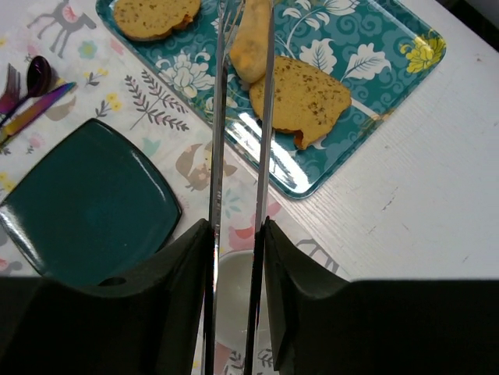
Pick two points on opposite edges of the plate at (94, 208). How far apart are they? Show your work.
Actual size: about 18.8 cm
Edges: (31, 263), (149, 161)
Apparent size = sqrt((149 - 31)^2 + (263 - 161)^2) = 156 px
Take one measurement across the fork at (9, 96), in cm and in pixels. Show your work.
Actual size: about 6.0 cm
Edges: (6, 113), (16, 70)
Apparent size = sqrt((16 - 6)^2 + (113 - 70)^2) = 44 px
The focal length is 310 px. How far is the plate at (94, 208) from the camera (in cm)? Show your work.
Depth = focal length * actual size / apparent size = 310 * 18.8 / 156 = 37.4 cm
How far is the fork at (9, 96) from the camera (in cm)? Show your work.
Depth = focal length * actual size / apparent size = 310 * 6.0 / 44 = 42.3 cm
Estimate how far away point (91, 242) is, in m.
0.365
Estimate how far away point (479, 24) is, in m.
0.381
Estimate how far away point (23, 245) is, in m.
0.365
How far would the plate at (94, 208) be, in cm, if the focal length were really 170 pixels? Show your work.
Depth = focal length * actual size / apparent size = 170 * 18.8 / 156 = 20.5 cm
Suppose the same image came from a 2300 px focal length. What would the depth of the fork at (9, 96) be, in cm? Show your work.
Depth = focal length * actual size / apparent size = 2300 * 6.0 / 44 = 313.6 cm
